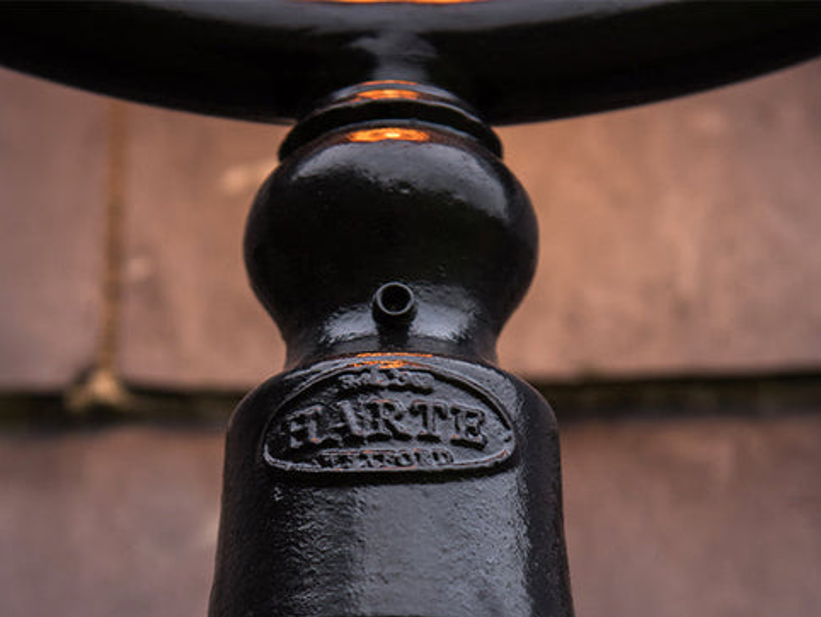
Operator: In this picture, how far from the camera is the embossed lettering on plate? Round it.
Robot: The embossed lettering on plate is at a depth of 27 inches.
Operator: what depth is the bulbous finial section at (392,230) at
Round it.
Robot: From the viewpoint of this photo, the bulbous finial section at (392,230) is 28 inches away.
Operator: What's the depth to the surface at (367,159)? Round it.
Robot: The depth at the surface at (367,159) is 28 inches.
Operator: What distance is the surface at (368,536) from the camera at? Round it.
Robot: The surface at (368,536) has a depth from the camera of 26 inches.
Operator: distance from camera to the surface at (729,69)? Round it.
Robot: The photo places the surface at (729,69) at a depth of 30 inches.
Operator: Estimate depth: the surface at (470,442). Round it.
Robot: The camera sees the surface at (470,442) at a depth of 27 inches.
